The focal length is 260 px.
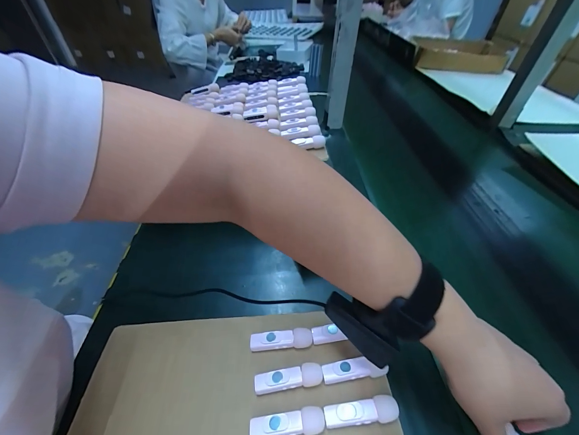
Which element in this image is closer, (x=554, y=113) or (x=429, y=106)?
(x=554, y=113)

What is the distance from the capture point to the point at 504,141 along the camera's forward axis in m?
0.633

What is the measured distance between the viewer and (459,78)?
1.008 meters

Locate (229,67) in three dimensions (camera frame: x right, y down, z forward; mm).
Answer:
(-266, -665, 1142)

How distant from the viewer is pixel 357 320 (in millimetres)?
223

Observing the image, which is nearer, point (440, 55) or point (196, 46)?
point (440, 55)

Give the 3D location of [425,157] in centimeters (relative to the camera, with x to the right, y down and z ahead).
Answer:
(43.0, -19.0, 81.3)

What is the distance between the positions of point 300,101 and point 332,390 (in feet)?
1.543

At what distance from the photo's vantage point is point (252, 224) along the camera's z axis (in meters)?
0.198

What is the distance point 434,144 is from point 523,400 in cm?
75.6

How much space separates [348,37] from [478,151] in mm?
459

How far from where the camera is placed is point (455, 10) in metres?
1.320

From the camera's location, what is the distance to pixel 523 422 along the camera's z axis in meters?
0.234

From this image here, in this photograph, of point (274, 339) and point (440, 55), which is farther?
point (440, 55)

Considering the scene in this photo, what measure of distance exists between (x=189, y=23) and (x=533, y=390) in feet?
4.998

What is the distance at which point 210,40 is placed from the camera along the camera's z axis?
3.840 ft

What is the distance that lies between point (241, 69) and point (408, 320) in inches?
46.01

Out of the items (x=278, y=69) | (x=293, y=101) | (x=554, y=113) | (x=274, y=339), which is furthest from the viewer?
(x=278, y=69)

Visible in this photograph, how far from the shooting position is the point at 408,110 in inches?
36.38

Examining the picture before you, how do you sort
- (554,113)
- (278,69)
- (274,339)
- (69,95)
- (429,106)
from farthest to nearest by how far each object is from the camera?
1. (278,69)
2. (429,106)
3. (554,113)
4. (274,339)
5. (69,95)

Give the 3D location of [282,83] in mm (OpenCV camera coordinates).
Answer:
(-15, -307, 588)

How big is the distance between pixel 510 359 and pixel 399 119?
912mm

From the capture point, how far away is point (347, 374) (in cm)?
24.5
